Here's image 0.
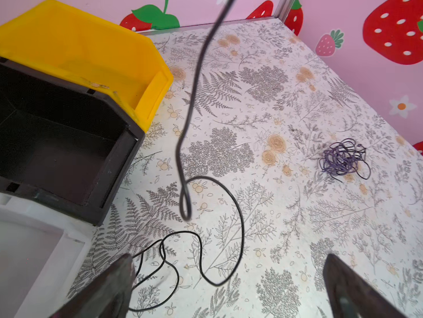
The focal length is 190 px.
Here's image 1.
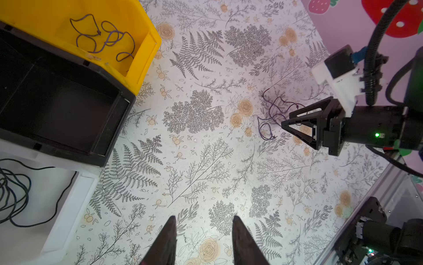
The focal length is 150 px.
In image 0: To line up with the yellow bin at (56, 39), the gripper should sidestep left.
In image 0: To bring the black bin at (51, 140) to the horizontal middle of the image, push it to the right.
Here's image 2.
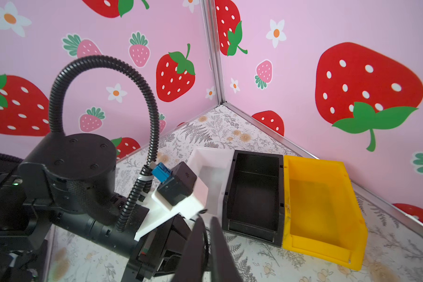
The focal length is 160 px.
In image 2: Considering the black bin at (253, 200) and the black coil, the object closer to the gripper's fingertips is the black coil.
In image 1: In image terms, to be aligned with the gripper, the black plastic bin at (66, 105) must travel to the right.
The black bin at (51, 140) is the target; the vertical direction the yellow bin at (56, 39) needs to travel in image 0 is down.
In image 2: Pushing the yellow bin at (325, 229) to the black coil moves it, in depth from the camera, closer
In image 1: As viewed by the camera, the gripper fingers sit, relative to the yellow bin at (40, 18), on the right.
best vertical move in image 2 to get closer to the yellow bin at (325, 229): down
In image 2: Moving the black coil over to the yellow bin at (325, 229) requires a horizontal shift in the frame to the right.
